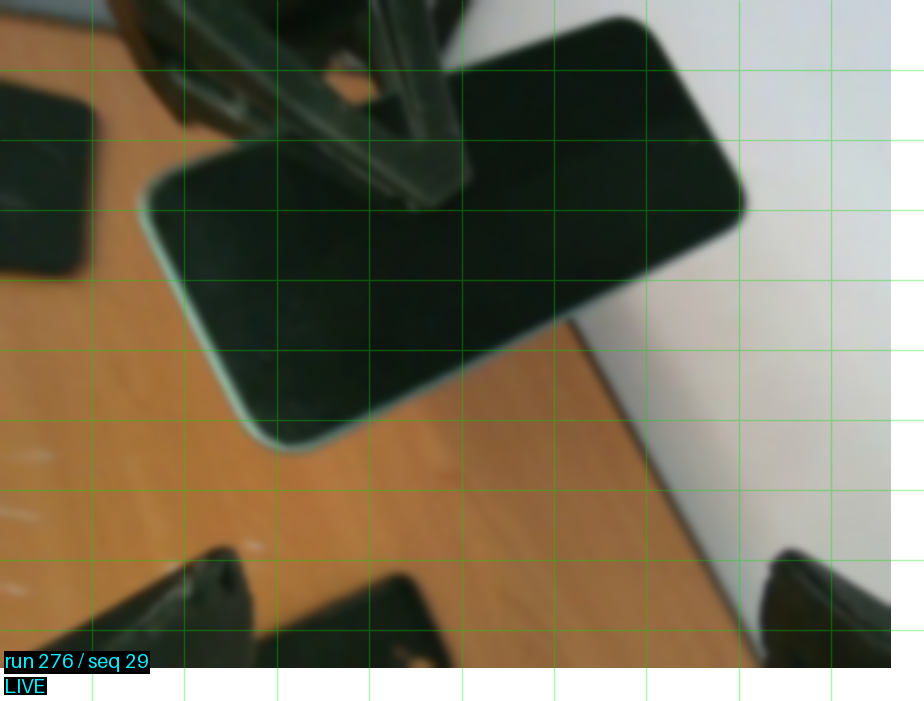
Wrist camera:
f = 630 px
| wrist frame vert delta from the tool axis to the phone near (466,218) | up by 0.03 metres |
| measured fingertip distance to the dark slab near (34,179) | 0.43 metres |
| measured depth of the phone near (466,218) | 0.15 metres |
